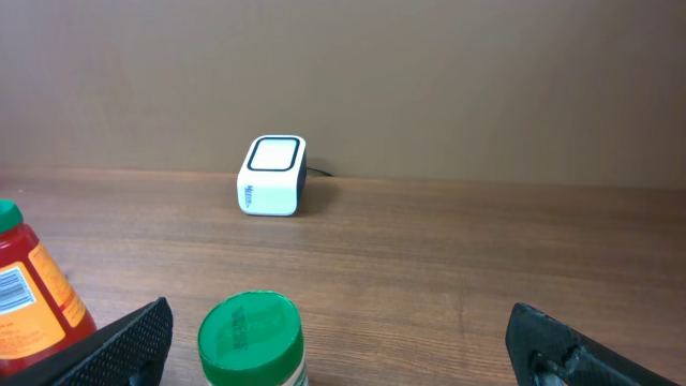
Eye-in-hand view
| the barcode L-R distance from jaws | 22.1 cm left |
